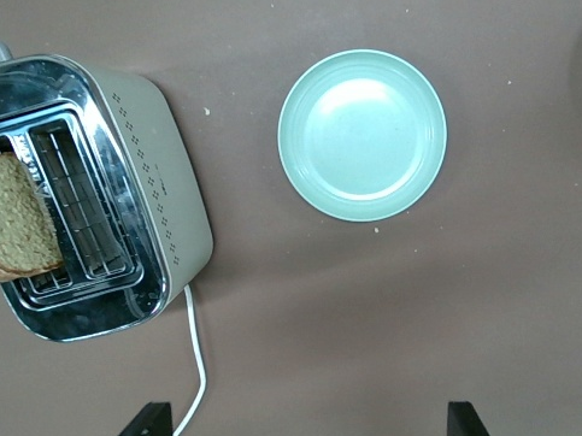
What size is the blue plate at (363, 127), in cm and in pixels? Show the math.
Actual size ≈ 20.0 cm
Edges: (362, 49), (362, 221)
Apparent size = 221 − 49 = 172 px
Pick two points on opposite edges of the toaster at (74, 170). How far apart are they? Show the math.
Actual size ≈ 24.6 cm
Edges: (28, 56), (136, 325)
Apparent size = √((136 − 28)² + (325 − 56)²) = 290 px
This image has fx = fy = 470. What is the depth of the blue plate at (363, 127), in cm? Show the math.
Distance = focal length × actual size ÷ apparent size = 470 × 20.0 ÷ 172 = 54.7 cm
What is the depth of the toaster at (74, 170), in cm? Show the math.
Distance = focal length × actual size ÷ apparent size = 470 × 24.6 ÷ 290 = 39.9 cm
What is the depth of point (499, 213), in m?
0.596
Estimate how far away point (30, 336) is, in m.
0.631
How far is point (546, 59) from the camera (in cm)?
55.4
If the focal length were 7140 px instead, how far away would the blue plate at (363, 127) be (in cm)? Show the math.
Distance = focal length × actual size ÷ apparent size = 7140 × 20.0 ÷ 172 = 830.2 cm
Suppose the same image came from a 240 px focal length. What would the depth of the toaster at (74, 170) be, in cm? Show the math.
Distance = focal length × actual size ÷ apparent size = 240 × 24.6 ÷ 290 = 20.4 cm
